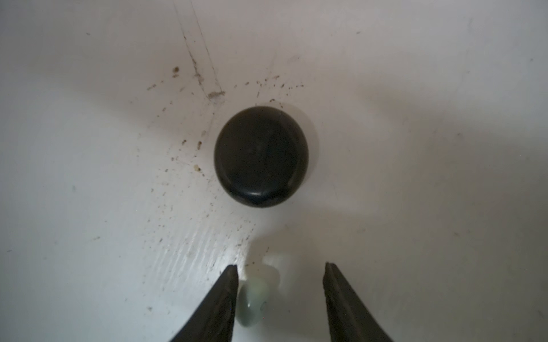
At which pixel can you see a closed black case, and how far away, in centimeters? (260, 157), 9.2 cm
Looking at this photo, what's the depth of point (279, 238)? 10.6 cm
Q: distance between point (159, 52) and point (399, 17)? 15.0 cm
